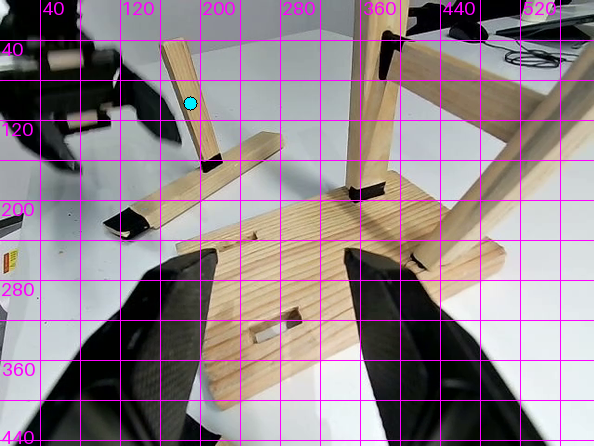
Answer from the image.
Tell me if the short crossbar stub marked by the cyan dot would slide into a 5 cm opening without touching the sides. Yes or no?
yes

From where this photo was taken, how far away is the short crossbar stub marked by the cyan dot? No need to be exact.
28 cm or so.

